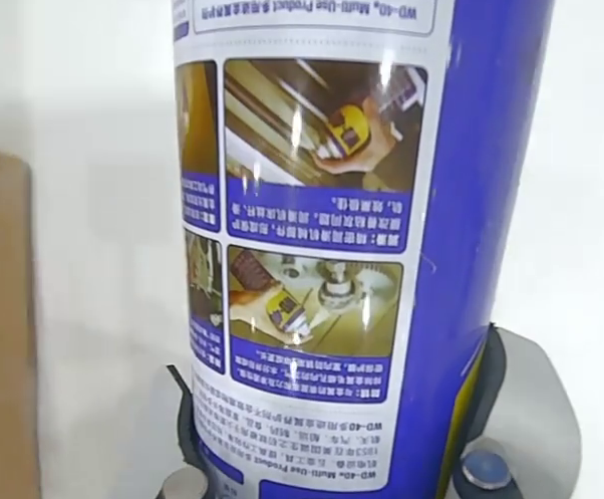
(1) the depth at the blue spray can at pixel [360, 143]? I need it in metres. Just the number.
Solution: 0.071
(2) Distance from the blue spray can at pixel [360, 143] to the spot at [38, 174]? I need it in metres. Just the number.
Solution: 0.268
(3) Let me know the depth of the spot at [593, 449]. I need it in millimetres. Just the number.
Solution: 206
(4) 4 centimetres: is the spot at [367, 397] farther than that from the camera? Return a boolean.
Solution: true
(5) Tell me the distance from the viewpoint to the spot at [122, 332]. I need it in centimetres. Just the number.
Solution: 27.4
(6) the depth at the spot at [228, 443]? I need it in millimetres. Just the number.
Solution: 87
